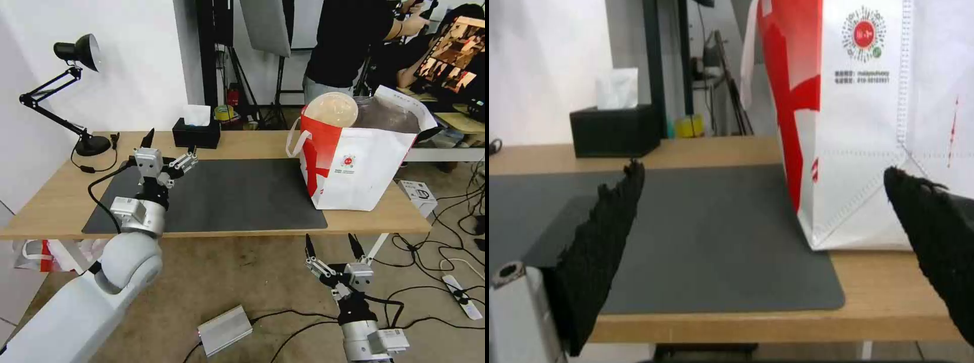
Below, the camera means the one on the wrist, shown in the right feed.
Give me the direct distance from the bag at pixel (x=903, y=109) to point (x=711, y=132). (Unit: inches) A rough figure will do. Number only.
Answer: 78
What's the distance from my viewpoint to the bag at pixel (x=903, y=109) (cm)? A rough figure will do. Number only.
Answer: 31
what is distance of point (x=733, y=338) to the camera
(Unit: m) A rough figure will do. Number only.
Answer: 0.31
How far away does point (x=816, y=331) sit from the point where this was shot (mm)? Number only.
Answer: 300
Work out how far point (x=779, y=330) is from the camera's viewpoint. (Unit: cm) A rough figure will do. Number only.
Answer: 30
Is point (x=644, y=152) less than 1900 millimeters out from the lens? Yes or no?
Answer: yes
